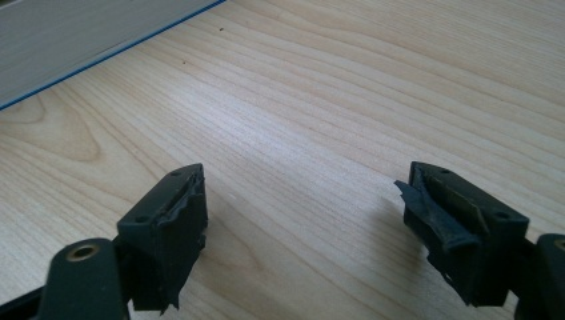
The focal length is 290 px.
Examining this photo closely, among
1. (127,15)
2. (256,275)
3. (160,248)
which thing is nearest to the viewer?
(160,248)

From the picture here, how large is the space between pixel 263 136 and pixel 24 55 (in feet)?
0.38

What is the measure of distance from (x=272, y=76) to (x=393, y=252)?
9.3cm

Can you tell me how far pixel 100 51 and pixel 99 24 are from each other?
1.3cm

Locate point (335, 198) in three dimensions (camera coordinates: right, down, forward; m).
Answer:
(0.020, 0.014, 0.109)

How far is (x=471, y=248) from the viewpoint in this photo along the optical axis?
6.4 cm

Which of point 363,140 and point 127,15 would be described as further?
point 127,15

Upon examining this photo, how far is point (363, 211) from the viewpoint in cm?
10.6

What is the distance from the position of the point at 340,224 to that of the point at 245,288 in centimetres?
3.9

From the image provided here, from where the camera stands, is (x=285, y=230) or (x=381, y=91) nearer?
(x=285, y=230)

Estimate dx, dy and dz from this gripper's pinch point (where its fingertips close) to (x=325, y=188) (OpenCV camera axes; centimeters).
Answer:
(0.8, 0.4, -0.2)

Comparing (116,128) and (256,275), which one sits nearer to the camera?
(256,275)

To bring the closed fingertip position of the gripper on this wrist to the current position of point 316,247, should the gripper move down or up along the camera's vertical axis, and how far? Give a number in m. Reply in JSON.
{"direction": "down", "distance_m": 0.024}

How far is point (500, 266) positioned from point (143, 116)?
0.13 meters

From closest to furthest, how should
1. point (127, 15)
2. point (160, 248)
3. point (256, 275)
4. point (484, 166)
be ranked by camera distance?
point (160, 248) < point (256, 275) < point (484, 166) < point (127, 15)

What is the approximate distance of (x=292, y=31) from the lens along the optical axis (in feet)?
0.51

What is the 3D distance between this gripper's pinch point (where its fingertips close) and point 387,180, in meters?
0.03

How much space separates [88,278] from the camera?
0.05 meters

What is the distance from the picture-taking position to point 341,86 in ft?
0.45

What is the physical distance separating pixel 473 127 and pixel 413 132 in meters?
0.03

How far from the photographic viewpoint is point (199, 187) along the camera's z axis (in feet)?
0.27

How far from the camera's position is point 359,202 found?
0.11 metres

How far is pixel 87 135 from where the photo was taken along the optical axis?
4.84 inches

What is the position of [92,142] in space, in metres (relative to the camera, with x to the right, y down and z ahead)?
(-0.080, -0.007, 0.121)

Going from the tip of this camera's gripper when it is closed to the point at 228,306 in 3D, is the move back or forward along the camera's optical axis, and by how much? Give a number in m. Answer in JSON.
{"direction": "back", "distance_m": 0.022}

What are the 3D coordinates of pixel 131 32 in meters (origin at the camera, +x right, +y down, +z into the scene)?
(-0.079, -0.066, 0.150)

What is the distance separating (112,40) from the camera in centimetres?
14.7
